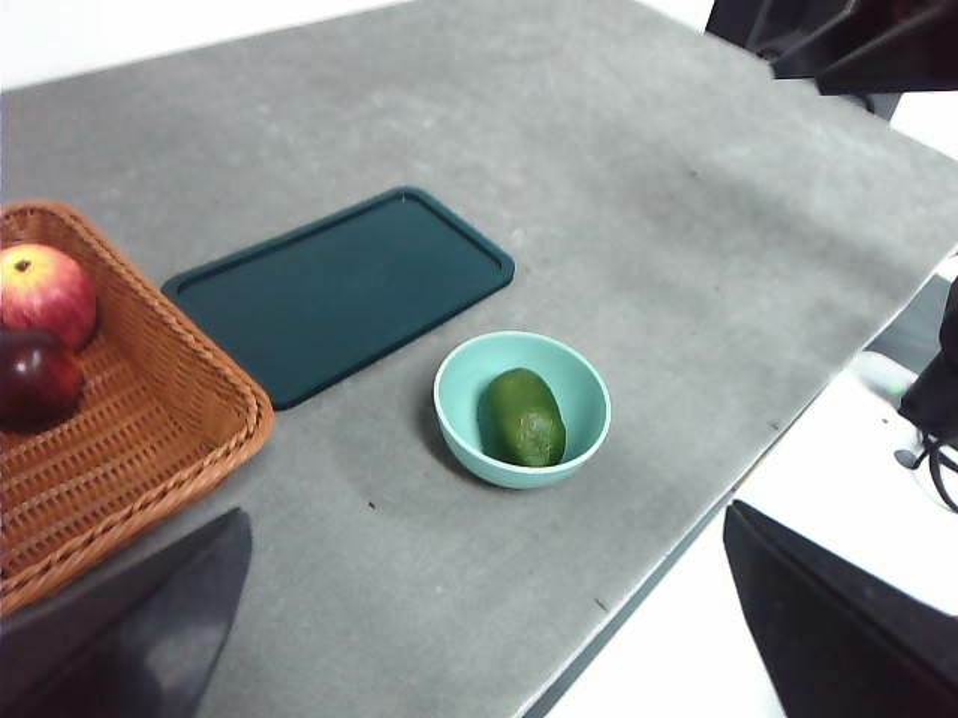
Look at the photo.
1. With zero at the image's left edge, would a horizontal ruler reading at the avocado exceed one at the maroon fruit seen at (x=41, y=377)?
yes
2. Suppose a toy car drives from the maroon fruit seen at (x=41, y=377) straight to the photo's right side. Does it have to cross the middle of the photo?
yes
